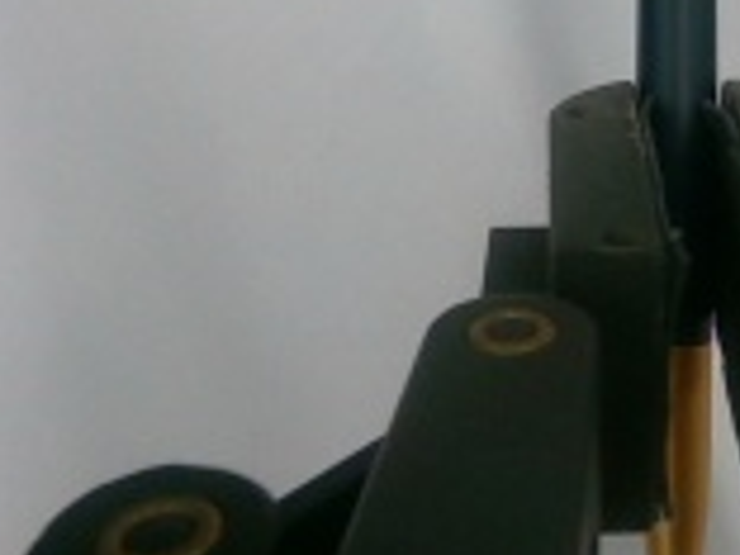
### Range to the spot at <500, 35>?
I'd estimate 6.3in.

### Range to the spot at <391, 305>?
I'd estimate 6.2in.

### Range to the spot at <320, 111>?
I'd estimate 6.5in.

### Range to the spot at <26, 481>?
I'd estimate 6.6in.

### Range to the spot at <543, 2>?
I'd estimate 6.2in.

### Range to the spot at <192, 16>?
I'd estimate 6.9in.

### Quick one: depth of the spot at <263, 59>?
The spot at <263, 59> sits about 6.7in away.

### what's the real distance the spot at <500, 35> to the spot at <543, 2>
Straight line: 0.3in.

